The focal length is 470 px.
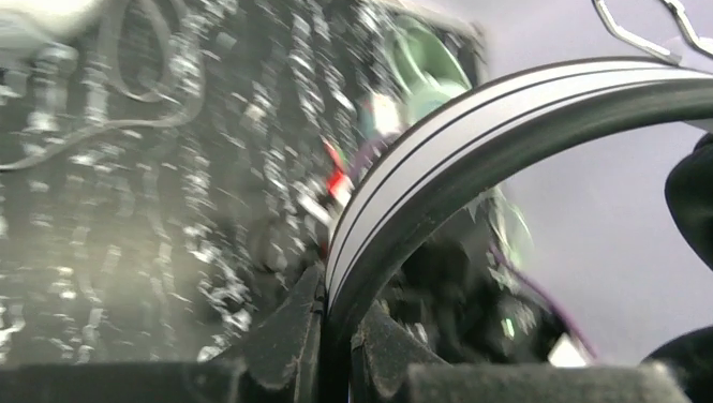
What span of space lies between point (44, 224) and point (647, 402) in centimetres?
49.4

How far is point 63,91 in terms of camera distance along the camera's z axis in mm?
450

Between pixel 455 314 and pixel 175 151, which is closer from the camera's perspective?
pixel 455 314

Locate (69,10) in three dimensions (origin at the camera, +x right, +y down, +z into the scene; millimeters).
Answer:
(-256, -170, 409)

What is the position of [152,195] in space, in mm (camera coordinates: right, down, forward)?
(-215, -6, 481)

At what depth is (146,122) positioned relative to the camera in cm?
49.2

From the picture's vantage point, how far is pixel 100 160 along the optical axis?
45.7cm

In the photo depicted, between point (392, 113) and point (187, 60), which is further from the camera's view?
point (392, 113)

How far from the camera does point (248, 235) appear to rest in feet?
1.76

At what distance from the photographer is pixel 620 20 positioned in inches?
28.95

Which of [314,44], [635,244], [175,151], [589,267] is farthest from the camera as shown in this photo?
[589,267]

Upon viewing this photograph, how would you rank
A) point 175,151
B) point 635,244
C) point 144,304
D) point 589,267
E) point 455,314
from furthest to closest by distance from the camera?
1. point 589,267
2. point 635,244
3. point 175,151
4. point 144,304
5. point 455,314

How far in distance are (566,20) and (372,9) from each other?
13.28 inches

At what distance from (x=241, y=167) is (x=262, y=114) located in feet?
0.25

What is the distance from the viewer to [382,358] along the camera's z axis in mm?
77

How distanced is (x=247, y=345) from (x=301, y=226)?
502 mm

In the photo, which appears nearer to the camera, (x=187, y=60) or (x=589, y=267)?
(x=187, y=60)

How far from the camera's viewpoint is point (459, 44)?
0.86 meters

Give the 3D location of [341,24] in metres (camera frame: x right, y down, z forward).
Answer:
(-0.023, -0.259, 0.691)

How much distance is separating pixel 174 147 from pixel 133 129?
45mm

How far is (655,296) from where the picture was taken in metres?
0.68

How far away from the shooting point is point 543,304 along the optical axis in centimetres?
38.4

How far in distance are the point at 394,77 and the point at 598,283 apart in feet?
1.51
